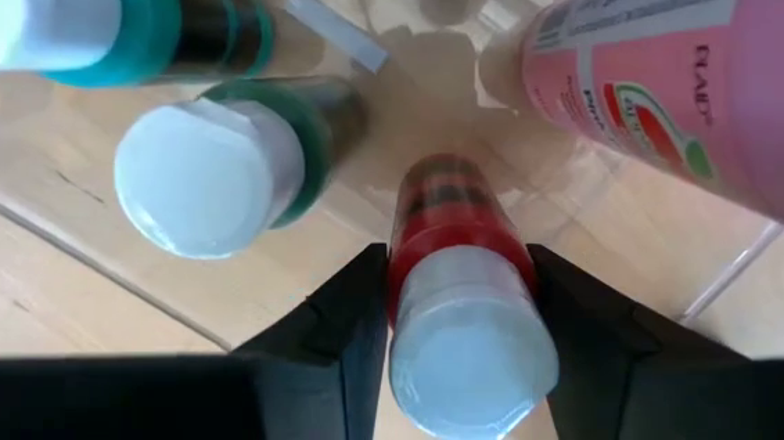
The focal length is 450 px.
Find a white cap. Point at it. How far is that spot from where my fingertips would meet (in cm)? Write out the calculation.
Where the fingertips would meet: pixel (461, 265), depth: about 10.9 cm
White cap: pixel (208, 158), depth: about 7.3 cm
Ahead = object depth - fingertip depth = 7.3 - 10.9 = -3.6 cm
Right of the fingertips: about -4.4 cm
Down from the fingertips: about -2.3 cm
Total distance = sqrt(ahead^2 + right^2 + down^2) = sqrt((-3.6)^2 + (-4.4)^2 + (-2.3)^2) = 6.1 cm
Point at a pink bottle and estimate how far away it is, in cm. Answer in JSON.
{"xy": [694, 58], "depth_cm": 5.8}
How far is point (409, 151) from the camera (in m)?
0.177
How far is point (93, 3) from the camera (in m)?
0.081
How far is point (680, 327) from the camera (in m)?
0.067
